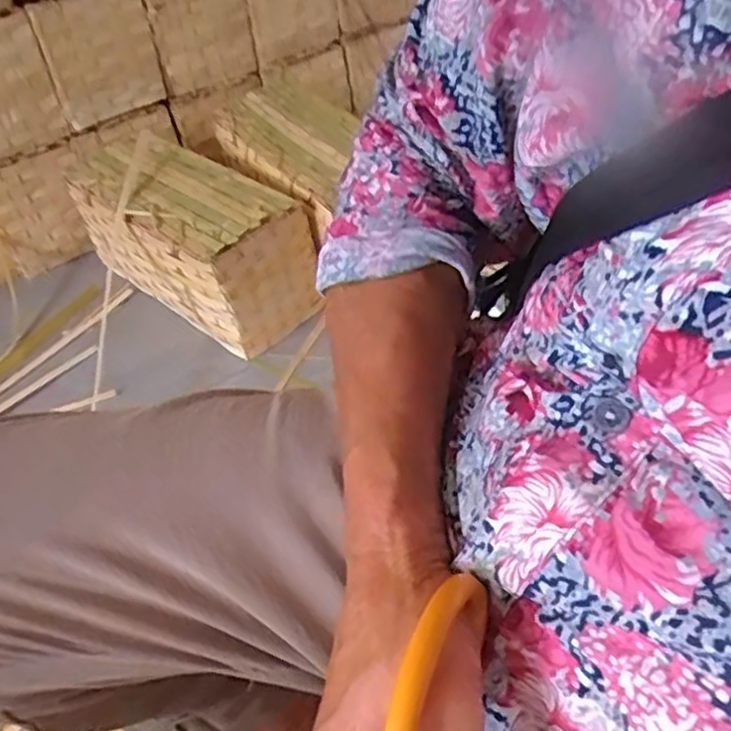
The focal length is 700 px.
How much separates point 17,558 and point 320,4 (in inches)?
49.00

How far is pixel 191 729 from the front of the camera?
0.486m

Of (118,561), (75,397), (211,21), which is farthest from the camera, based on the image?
(211,21)

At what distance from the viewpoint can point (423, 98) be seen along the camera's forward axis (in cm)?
31.1

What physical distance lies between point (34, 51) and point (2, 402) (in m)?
0.544

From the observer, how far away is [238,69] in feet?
4.112

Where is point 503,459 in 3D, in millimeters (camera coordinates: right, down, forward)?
(51, 35, 260)

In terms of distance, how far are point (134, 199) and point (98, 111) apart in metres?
0.250

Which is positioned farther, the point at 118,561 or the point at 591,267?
the point at 118,561

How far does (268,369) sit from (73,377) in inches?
12.67

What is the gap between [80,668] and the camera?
0.326 meters

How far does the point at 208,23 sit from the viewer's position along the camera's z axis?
1.196 m

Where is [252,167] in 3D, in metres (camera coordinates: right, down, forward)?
(-0.191, -0.335, 1.176)

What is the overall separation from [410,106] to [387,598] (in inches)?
8.40

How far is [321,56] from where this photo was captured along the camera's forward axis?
134.1 cm

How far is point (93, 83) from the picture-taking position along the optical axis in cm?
115.2

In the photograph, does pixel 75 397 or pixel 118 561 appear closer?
pixel 118 561

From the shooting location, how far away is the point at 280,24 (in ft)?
4.136

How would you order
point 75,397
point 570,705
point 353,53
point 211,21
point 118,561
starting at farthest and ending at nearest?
point 353,53 → point 211,21 → point 75,397 → point 118,561 → point 570,705

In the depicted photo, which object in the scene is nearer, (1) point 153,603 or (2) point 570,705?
(2) point 570,705

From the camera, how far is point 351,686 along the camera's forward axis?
0.242 m

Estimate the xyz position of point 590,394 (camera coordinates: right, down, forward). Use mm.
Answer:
(77, 10, 240)

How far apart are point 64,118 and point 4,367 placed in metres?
0.424
